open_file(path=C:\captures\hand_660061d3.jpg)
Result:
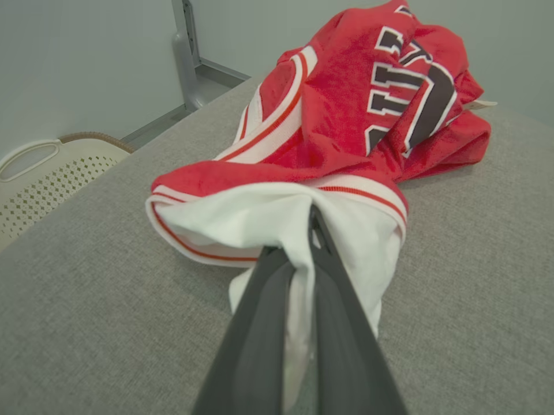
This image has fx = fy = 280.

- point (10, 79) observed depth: 41.1 centimeters
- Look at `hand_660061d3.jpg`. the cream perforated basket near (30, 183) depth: 49.2 centimeters
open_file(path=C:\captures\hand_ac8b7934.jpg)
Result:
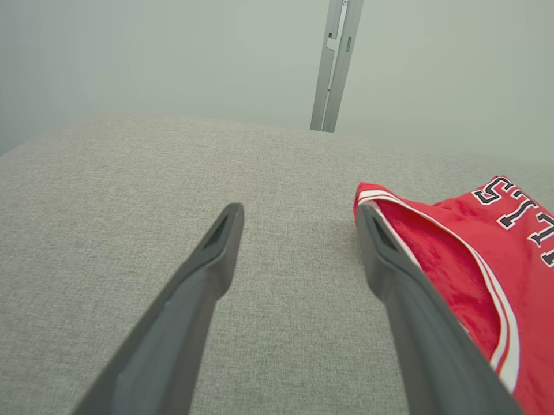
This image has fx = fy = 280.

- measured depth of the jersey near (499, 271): 20.7 centimeters
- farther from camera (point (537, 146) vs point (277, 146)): point (537, 146)
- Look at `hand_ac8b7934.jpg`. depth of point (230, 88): 76.1 centimeters
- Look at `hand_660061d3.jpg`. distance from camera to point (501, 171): 21.2 centimeters
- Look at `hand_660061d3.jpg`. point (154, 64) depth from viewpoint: 59.6 centimeters
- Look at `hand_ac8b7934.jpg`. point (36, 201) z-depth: 27.1 centimeters
